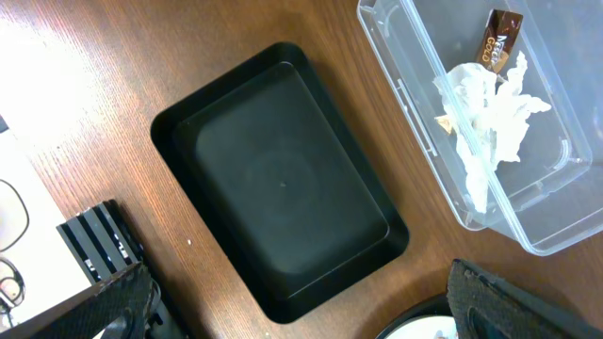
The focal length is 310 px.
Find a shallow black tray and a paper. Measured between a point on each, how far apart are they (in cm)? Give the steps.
Shallow black tray: pixel (256, 145), depth ≈ 36.5 cm
Paper: pixel (497, 111), depth ≈ 33.8 cm
Difference across the image ≈ 27.4 cm
Depth difference = 36.5 - 33.8 = 2.7 cm
Distance = √(difference across the image² + depth difference²) = √(27.4² + 2.7²) = 27.5 cm
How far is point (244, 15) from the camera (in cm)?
35.7
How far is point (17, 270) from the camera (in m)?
1.018
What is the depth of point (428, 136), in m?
0.374
